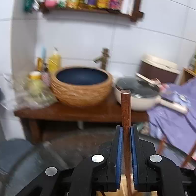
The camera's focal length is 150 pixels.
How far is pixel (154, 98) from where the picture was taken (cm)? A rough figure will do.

approximately 80 cm

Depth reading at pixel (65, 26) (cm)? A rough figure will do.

approximately 100 cm

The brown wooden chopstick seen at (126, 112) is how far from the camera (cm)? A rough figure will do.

approximately 11 cm

